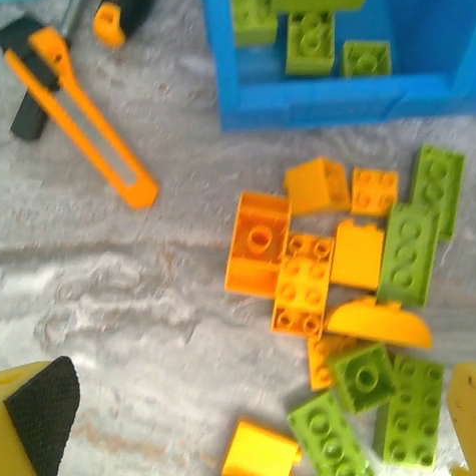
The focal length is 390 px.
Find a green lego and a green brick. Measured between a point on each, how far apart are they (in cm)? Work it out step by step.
Green lego: at (439, 170), depth ≈ 27.6 cm
Green brick: at (319, 425), depth ≈ 24.4 cm
Difference across the image ≈ 18.7 cm
Depth difference = 27.6 - 24.4 = 3.2 cm
Distance = √(difference across the image² + depth difference²) = √(18.7² + 3.2²) = 19.0 cm
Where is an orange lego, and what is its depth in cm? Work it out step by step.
Location: (263, 219)
Edges: (249, 295), (267, 194)
Apparent span = √((267 - 249)² + (295 - 194)²) = 103 px
True span ≈ 6.3 cm
Depth = focal length · true span / apparent span = 390 · 6.3 / 103 = 23.9 cm
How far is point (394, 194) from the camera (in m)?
0.271
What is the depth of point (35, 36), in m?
0.262
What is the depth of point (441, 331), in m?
0.265
